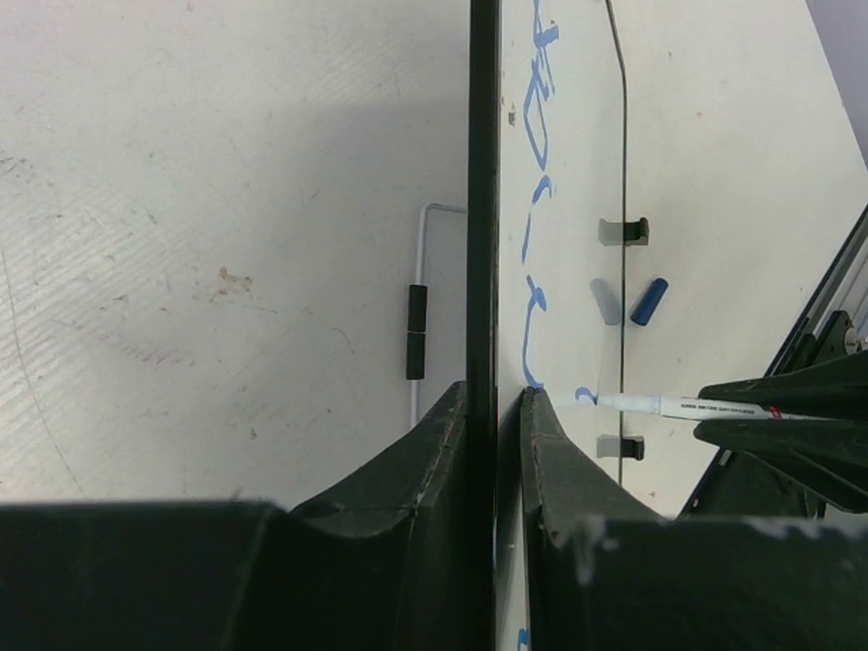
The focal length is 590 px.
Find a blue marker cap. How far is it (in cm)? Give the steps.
Pixel: (650, 299)
Opposite edges: (635, 323), (663, 279)
Span in the image = sqrt((663 - 635)**2 + (323 - 279)**2) = 52 px
Real span ~ 4.1 cm
Distance from the camera = focal length * real span / span in the image = 590 * 4.1 / 52 = 46.5 cm
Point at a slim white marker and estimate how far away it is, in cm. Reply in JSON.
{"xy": [674, 407], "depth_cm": 26.7}
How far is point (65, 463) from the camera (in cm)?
24.2
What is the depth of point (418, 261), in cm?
33.3
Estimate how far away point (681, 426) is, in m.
0.47
